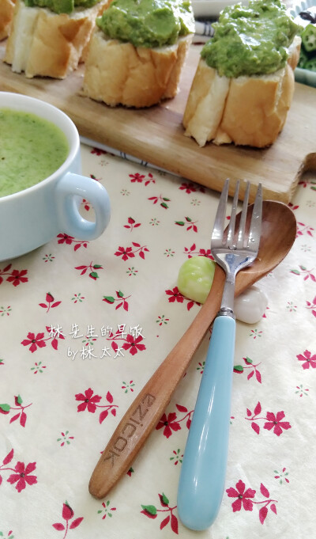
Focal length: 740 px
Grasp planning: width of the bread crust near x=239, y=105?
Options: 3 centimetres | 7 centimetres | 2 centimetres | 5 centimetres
7 centimetres
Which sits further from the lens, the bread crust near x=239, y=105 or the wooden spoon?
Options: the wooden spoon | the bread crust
the bread crust
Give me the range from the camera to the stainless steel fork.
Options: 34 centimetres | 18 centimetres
34 centimetres
